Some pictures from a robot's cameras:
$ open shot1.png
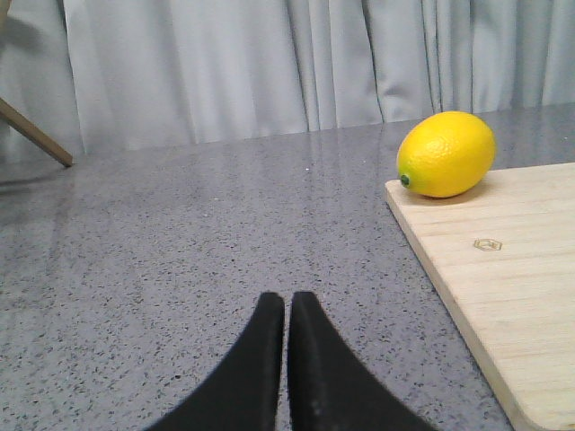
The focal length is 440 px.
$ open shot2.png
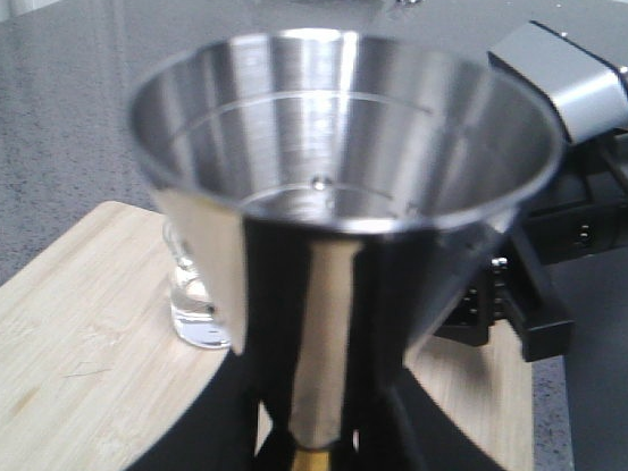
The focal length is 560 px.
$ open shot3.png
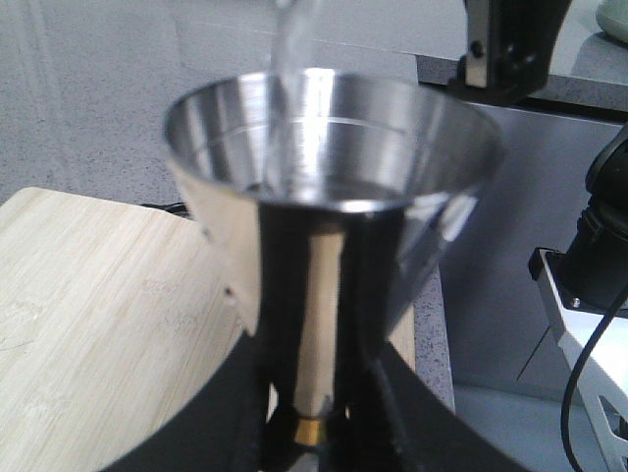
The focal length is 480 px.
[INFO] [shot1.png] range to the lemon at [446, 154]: 0.338 m
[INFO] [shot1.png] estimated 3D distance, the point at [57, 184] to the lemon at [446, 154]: 0.503 m
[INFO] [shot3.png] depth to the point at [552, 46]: 0.120 m
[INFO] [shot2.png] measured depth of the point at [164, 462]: 0.067 m
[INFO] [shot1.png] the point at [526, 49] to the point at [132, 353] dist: 0.718 m
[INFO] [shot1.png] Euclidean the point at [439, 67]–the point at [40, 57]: 0.610 m
